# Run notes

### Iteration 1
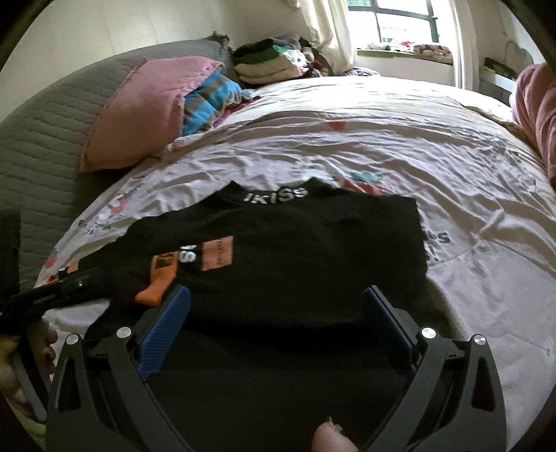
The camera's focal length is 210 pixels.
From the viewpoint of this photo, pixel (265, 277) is 215 mm away.

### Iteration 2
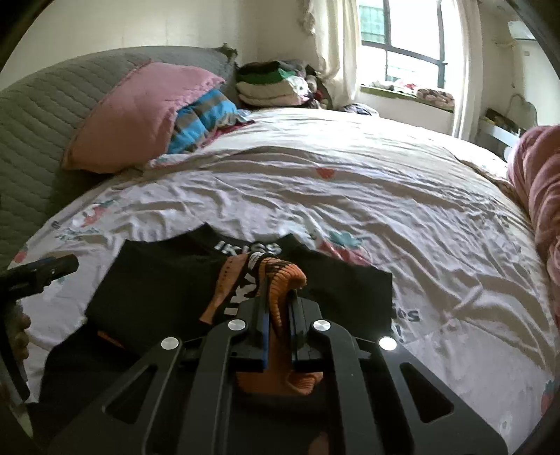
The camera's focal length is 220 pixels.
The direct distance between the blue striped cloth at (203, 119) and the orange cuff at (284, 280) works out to 749 mm.

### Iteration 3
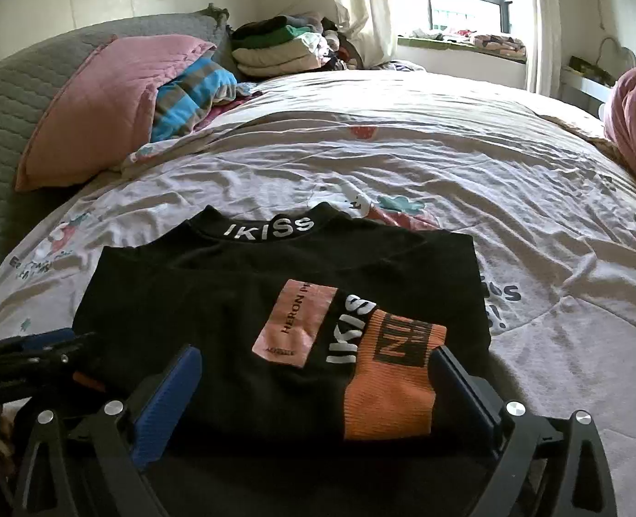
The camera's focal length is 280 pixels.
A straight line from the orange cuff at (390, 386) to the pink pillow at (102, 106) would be 741 mm long.
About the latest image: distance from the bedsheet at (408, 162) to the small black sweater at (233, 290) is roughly 288 mm
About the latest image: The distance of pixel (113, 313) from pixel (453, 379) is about 273 mm.
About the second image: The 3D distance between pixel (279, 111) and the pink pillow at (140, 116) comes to 1012 mm.
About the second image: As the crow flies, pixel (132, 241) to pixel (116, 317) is 146 mm.
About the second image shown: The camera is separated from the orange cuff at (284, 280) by 103 mm.
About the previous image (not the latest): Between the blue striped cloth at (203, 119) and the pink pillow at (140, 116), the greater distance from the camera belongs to the blue striped cloth.
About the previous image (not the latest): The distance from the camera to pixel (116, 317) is 190 mm.
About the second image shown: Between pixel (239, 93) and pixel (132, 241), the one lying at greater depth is pixel (239, 93).
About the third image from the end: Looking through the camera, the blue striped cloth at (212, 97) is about 664 mm away.
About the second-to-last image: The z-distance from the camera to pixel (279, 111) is 1285 mm.
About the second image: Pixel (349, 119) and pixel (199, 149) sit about 922 mm from each other.
